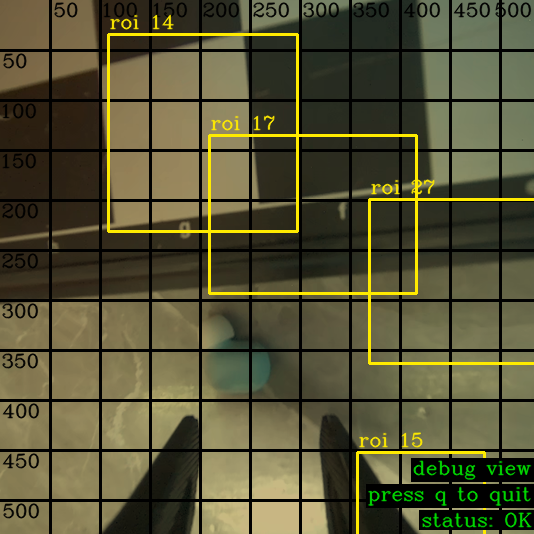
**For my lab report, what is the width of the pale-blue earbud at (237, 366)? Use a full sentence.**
The true width of the pale-blue earbud at (237, 366) is 0.020 m.

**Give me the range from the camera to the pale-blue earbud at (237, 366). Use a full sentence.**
In camera coordinates, the pale-blue earbud at (237, 366) has a depth of 0.097 m.

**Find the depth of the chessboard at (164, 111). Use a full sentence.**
The depth of the chessboard at (164, 111) is 0.072 m.

